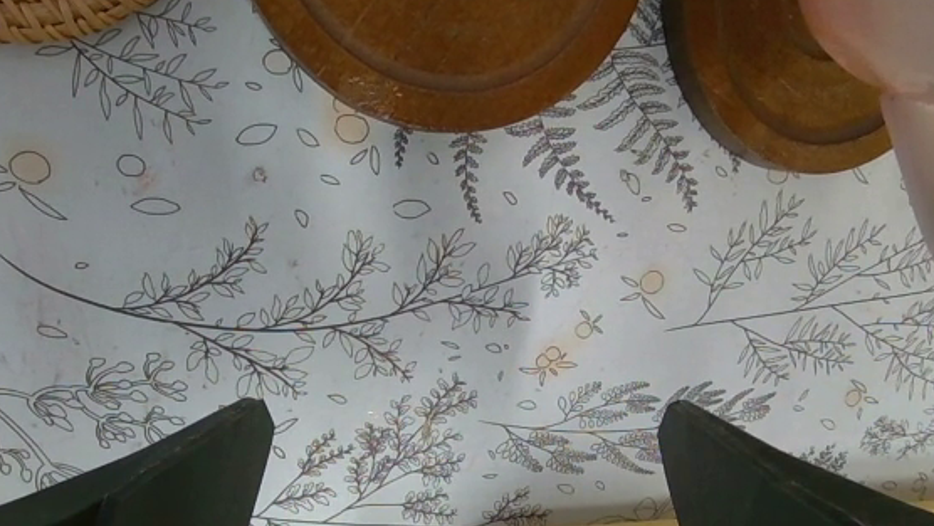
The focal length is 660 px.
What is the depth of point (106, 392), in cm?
17.6
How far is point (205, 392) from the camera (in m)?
0.184
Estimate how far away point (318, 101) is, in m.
0.171
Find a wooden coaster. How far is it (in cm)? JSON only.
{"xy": [439, 26], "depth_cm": 16.5}
